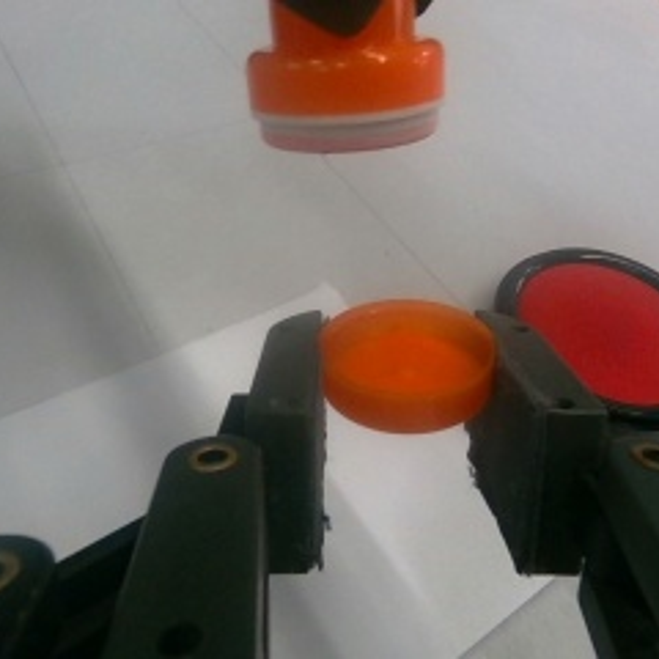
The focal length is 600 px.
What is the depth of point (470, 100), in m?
0.279
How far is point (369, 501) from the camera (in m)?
0.148
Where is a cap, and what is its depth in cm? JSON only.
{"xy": [613, 330], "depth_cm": 17.7}
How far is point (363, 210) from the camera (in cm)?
22.0
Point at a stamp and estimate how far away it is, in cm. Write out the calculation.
Location: (350, 72)
Endpoints: (248, 76), (443, 76)
Apparent span = 443 - 248 = 195 px
Physical span: about 2.5 cm
Depth = focal length * physical span / apparent span = 600 * 2.5 / 195 = 7.7 cm
